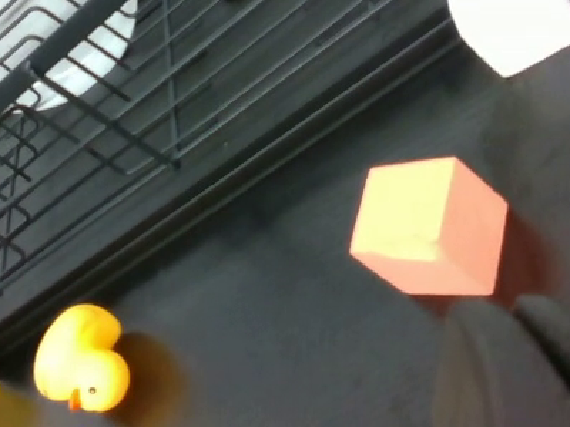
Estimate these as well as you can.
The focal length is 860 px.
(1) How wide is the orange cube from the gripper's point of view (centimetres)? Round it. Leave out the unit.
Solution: 5
